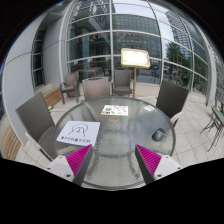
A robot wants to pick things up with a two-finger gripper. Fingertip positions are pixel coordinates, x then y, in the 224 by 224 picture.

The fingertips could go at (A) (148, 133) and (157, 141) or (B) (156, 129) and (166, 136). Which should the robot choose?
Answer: B

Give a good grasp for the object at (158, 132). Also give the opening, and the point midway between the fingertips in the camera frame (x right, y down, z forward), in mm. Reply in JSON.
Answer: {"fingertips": [[152, 133], [164, 137]], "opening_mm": 83, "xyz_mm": [276, 142, 458]}

